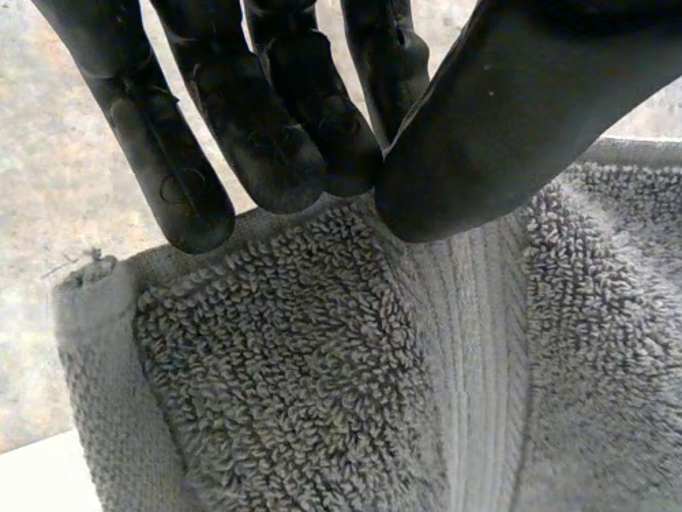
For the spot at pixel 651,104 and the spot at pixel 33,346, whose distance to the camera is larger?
the spot at pixel 651,104
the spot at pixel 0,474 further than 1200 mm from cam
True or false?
false
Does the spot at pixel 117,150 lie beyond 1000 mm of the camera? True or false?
false
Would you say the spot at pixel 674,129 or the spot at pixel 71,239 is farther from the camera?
the spot at pixel 674,129
